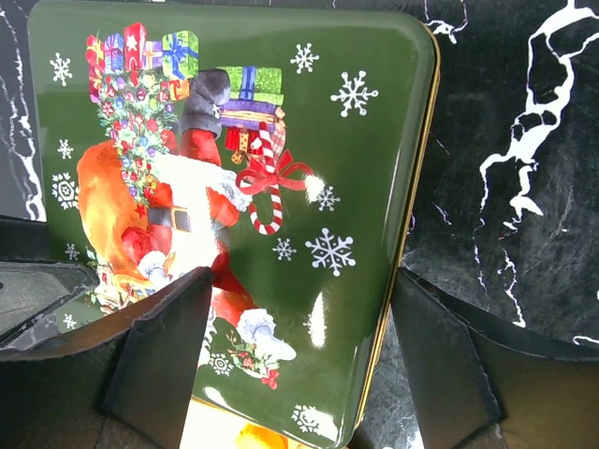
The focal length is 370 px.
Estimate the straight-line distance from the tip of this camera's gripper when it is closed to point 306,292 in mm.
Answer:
15

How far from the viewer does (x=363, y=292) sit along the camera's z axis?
127 millimetres

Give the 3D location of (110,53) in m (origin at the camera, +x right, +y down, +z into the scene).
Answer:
(-0.075, -0.068, 0.141)

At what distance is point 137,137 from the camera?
0.479 feet

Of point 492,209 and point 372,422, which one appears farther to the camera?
point 372,422

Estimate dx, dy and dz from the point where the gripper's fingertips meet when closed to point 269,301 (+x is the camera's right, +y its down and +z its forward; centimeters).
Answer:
(-1.1, 0.9, -0.7)

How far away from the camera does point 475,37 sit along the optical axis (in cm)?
14.9

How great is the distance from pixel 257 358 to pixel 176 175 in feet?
0.27

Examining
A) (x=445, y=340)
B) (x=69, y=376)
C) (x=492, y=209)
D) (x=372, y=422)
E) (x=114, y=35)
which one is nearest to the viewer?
(x=69, y=376)

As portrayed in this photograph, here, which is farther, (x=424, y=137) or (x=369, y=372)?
(x=369, y=372)

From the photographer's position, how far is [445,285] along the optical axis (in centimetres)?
18.1

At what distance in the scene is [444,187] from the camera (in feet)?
0.55

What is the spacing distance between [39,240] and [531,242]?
0.25 meters

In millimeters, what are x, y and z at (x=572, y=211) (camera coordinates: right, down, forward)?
(113, -7, 153)

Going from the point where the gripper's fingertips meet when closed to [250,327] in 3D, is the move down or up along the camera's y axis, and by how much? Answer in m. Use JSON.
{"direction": "down", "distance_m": 0.021}

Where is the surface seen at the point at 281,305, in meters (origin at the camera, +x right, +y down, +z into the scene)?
(-0.008, 0.030, 0.141)

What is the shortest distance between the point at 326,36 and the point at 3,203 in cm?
30.7

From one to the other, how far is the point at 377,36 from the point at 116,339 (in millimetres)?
104

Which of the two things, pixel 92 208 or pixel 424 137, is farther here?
pixel 92 208

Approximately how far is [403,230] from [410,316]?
0.03 meters

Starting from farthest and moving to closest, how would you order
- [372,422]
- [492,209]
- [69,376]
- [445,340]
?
1. [372,422]
2. [492,209]
3. [445,340]
4. [69,376]

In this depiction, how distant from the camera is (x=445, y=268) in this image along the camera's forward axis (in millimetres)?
178

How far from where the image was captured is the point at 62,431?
0.202 ft

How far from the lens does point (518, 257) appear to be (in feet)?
0.54

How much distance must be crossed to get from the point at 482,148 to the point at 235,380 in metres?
0.15

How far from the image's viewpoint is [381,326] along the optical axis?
0.14 m

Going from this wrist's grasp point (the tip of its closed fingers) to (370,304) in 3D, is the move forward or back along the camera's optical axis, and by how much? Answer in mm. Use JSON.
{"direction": "back", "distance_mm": 21}
